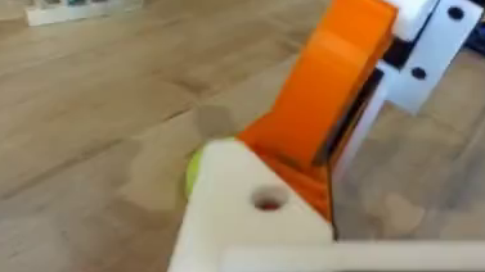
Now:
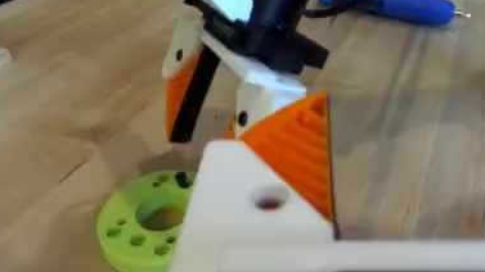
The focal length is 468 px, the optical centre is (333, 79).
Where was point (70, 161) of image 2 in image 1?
[173, 105]
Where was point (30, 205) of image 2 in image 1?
[134, 133]
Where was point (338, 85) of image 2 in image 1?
[426, 106]
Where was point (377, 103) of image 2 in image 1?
[460, 133]
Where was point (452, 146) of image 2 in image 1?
out of view
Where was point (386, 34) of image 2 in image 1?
[482, 71]
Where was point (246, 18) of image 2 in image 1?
hidden
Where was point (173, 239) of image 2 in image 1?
hidden
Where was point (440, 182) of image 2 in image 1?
out of view
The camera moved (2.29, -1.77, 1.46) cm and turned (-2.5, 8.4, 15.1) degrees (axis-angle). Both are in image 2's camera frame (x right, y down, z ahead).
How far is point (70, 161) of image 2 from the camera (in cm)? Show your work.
Same point in image 1: (173, 105)
Lens distortion: small
With the camera's turn undone = (173, 105) rotated by (2.5, -8.4, -15.1) degrees = (104, 138)
Parallax in x = 104 - 70 = 34 px
Pixels from centre = 104 - 333 = -229 px
Depth = (focal length × move right - pixels from centre × move ahead) / parallax = (468 × 2.29 - (-229) × 1.46) / 34 = (1071.72 - (-334.34)) / 34 = 1406.06 / 34 = 41.4 cm
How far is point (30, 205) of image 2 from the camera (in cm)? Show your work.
Same point in image 1: (134, 133)
Lens distortion: small
With the camera's turn undone = (134, 133) rotated by (2.5, -8.4, -15.1) degrees = (70, 179)
Parallax in x = 70 - 30 = 40 px
Pixels from centre = 70 - 333 = -263 px
Depth = (focal length × move right - pixels from centre × move ahead) / parallax = (468 × 2.29 - (-263) × 1.46) / 40 = (1071.72 - (-383.98)) / 40 = 1455.7 / 40 = 36.4 cm
